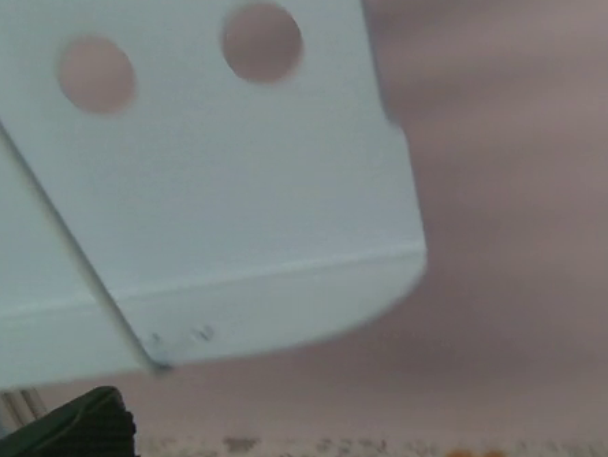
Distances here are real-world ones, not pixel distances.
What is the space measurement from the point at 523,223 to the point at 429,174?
0.105 meters

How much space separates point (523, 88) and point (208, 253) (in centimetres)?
42.1

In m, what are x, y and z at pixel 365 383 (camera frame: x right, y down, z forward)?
(0.076, 0.187, 0.712)

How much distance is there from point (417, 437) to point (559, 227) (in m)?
0.331

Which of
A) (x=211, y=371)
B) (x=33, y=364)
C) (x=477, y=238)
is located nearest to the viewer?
(x=33, y=364)

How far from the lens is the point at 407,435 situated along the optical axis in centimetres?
72.0

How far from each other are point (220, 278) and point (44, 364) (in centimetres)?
4.6

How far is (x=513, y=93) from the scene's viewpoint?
0.505 meters

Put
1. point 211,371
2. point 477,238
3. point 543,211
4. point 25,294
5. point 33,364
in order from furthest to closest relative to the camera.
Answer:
point 211,371 → point 477,238 → point 543,211 → point 25,294 → point 33,364

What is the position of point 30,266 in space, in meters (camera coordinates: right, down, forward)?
(-0.073, 0.010, 0.177)

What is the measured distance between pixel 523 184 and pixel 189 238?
441mm

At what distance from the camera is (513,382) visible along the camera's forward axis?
24.76 inches

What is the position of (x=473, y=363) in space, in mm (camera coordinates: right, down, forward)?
(190, 151, 639)

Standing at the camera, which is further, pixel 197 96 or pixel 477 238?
pixel 477 238

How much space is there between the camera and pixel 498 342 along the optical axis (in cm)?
61.6

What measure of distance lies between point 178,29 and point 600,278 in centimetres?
51.8

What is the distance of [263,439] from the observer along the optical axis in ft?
2.680

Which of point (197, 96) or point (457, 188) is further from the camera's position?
point (457, 188)

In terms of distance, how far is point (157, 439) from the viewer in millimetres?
894

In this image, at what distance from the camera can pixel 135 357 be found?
14.8 centimetres

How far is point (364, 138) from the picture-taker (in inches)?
5.64

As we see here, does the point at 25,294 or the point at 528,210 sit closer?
the point at 25,294

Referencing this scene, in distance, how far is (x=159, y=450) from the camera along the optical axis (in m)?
0.870
